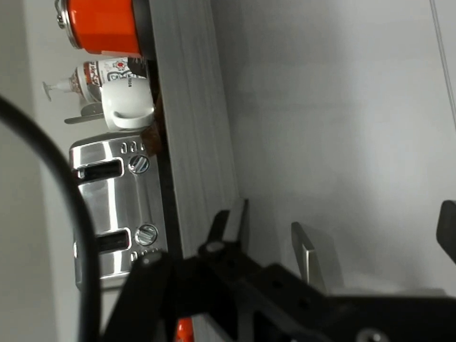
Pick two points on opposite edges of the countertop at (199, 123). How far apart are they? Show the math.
True span: about 3.8 cm
Edge pixels: (166, 128), (227, 120)
Apparent span = sqrt((227 - 166)^2 + (128 - 120)^2) = 62 px
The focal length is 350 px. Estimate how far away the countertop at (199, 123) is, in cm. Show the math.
Depth = focal length * true span / apparent span = 350 * 3.8 / 62 = 21.5 cm
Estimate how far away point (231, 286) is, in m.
0.099
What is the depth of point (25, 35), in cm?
78.2
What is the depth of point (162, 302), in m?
0.090
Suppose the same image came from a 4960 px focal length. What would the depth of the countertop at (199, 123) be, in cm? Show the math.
Depth = focal length * true span / apparent span = 4960 * 3.8 / 62 = 304.0 cm
